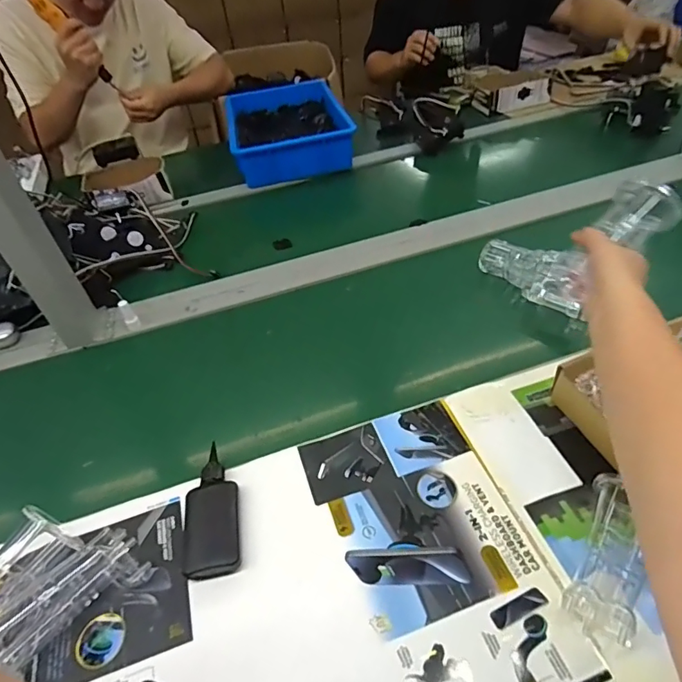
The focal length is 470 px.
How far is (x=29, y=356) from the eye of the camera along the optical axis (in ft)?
2.400

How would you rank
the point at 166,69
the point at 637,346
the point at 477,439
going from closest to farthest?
the point at 637,346, the point at 477,439, the point at 166,69

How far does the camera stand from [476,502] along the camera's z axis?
0.488m

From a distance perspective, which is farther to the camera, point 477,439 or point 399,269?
point 399,269

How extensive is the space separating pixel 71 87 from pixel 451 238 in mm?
929

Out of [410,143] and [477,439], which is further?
[410,143]

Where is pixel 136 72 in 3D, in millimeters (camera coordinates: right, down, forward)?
(-556, -731, 1286)

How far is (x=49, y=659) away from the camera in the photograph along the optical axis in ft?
1.364

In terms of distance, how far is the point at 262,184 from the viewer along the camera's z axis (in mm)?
1059

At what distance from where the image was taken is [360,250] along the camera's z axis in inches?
34.39

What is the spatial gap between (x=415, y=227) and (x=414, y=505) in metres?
0.558

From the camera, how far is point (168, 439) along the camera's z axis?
756 millimetres

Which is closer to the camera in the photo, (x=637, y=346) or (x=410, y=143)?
(x=637, y=346)

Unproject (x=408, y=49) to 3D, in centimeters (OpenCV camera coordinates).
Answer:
(19.3, -83.6, 135.3)

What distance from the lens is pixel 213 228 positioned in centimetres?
102.2

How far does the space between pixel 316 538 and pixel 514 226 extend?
0.662 meters

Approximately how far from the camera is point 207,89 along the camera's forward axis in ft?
4.158

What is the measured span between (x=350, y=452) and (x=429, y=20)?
146.0 cm

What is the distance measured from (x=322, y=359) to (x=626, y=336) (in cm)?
48.0

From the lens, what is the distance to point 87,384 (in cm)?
72.3

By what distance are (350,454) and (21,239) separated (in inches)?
20.78

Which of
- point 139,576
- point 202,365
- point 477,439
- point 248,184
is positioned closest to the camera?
point 139,576

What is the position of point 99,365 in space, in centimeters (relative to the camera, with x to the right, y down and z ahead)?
(-37.3, 3.7, 73.0)
